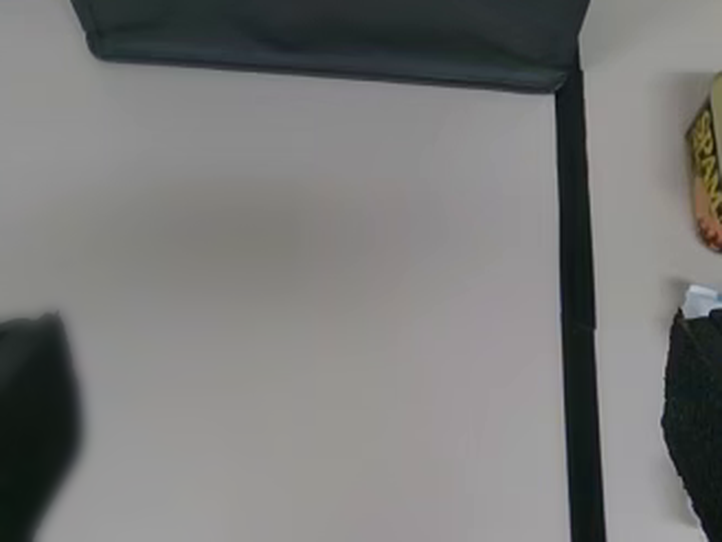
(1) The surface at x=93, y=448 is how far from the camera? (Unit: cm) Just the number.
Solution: 43.8
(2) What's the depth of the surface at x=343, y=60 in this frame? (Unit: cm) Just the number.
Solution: 52.6
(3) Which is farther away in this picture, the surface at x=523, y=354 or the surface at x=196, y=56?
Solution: surface at x=196, y=56
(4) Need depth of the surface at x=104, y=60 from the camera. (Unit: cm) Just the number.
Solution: 53.9
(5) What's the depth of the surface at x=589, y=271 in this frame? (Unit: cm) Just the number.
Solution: 47.7
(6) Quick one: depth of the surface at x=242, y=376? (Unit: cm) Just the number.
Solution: 45.3
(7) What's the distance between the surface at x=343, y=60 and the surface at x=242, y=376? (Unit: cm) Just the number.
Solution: 20.2
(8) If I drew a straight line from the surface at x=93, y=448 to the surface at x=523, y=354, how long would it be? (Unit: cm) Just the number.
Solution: 22.4
